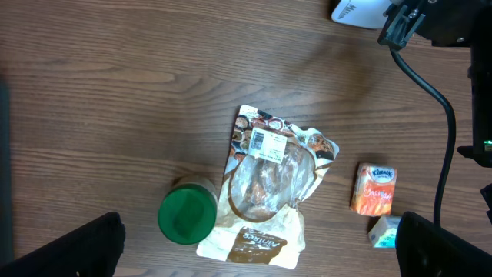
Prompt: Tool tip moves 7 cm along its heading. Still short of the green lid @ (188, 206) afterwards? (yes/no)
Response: yes

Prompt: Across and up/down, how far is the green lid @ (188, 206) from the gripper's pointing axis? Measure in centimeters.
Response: The gripper should go 6.5 cm left and 12.0 cm down.

